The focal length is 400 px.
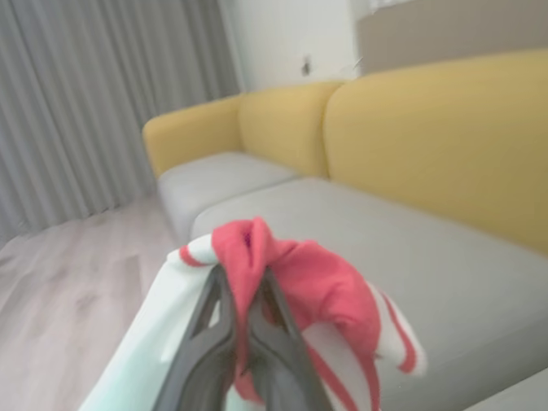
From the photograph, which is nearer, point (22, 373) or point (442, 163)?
point (442, 163)

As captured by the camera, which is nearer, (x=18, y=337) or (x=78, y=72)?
(x=18, y=337)

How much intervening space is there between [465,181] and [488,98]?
192mm

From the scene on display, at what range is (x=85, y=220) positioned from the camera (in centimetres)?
318.7

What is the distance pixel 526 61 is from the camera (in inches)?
34.47

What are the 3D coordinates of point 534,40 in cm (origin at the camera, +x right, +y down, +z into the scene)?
(65.4, -41.4, 107.5)

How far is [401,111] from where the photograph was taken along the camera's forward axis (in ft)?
3.751

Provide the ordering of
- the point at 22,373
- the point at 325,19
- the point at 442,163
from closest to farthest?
the point at 442,163 < the point at 22,373 < the point at 325,19

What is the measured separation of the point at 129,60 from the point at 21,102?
2.995 ft

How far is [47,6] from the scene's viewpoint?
2.980 metres

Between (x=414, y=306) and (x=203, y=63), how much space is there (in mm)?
3233

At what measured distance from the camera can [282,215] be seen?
1199 millimetres

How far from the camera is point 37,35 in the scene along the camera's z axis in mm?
2992

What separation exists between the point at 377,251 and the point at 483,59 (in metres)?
0.565

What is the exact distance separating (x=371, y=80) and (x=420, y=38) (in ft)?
0.863

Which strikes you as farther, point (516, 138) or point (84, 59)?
point (84, 59)

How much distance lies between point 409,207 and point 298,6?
4.866 feet

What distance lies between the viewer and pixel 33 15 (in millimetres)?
2960

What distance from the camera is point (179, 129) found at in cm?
259.8

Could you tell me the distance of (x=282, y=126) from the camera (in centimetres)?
195.7

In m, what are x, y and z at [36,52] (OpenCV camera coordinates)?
(-1.838, -1.191, 3.008)

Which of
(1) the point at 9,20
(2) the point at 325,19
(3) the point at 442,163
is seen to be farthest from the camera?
(1) the point at 9,20

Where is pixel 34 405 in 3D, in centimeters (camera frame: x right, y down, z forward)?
(-74.8, 62.6, 111.9)
